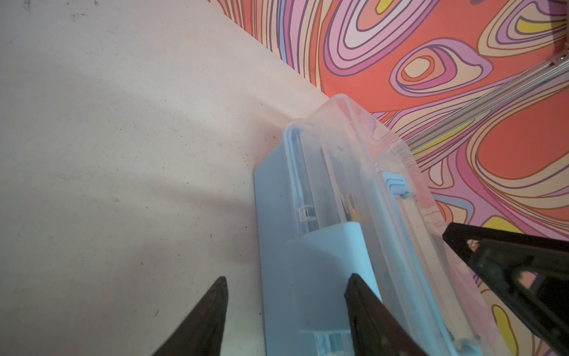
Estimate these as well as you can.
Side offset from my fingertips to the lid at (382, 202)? 6.2 centimeters right
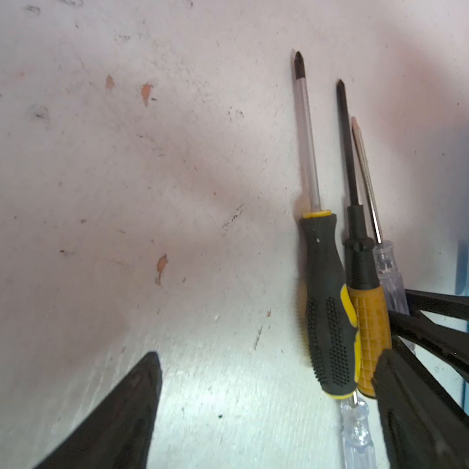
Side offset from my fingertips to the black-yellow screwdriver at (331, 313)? 3.1 centimeters right
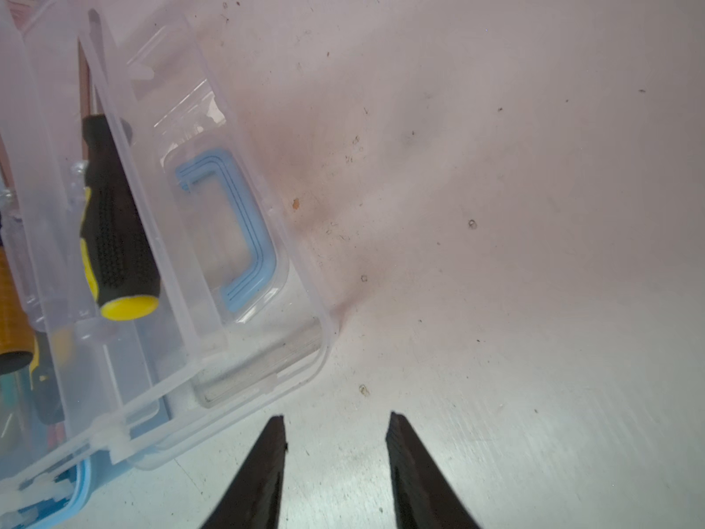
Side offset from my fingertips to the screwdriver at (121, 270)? 8.0 centimeters left
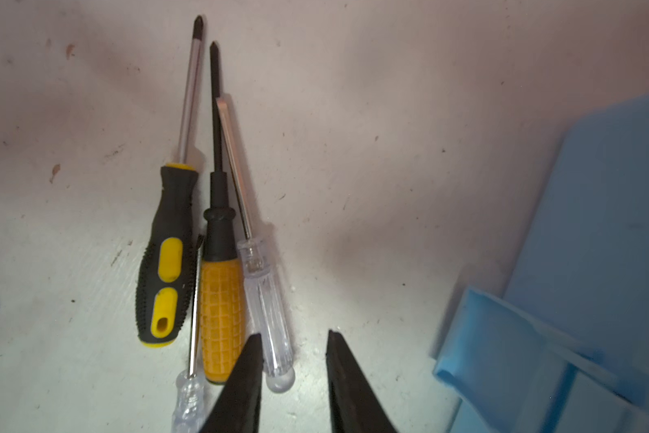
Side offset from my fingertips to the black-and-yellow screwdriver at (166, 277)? 5.7 centimeters left
